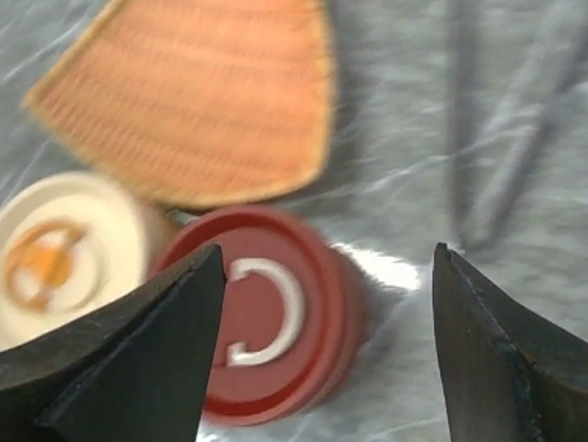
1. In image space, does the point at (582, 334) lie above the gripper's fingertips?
no
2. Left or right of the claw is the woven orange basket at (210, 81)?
left
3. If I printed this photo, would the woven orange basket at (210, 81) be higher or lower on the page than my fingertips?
higher
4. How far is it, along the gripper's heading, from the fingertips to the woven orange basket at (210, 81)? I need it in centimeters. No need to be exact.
25 cm
